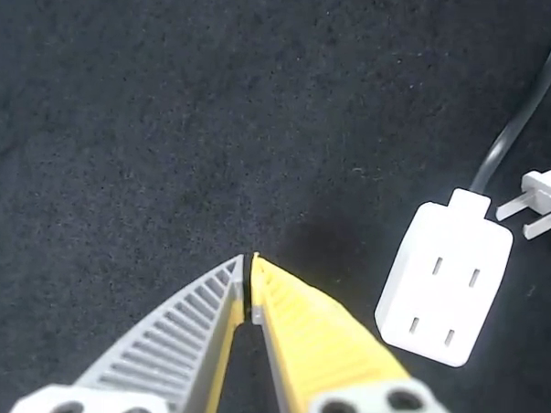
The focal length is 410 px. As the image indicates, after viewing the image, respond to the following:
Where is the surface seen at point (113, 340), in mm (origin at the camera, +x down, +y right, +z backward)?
(50, -60, -155)

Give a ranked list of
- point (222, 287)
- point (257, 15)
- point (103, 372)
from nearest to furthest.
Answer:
point (103, 372) < point (222, 287) < point (257, 15)

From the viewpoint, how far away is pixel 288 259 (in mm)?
151

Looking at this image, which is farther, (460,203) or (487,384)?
(487,384)

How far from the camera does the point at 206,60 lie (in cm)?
14.5

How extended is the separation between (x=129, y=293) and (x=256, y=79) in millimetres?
90

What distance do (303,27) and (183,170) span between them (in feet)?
0.213

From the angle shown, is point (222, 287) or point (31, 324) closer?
point (222, 287)

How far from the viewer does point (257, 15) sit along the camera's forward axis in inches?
5.63

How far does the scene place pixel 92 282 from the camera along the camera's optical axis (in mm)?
152

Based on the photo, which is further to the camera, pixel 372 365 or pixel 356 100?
pixel 356 100

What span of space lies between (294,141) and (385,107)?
0.034m

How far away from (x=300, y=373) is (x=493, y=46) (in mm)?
127

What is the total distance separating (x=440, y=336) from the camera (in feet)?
0.437

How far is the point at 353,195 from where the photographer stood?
149 mm

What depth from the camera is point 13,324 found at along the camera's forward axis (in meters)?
0.154

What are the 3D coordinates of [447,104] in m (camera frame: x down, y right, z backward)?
(-0.035, 0.060, -0.146)

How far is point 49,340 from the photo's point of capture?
15.5 cm

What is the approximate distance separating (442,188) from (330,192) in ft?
0.130

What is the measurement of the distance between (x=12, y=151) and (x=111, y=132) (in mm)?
36

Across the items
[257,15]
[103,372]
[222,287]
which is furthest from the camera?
[257,15]

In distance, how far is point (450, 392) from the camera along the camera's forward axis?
156 mm

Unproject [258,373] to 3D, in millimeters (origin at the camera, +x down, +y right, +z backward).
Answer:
(62, -6, -156)
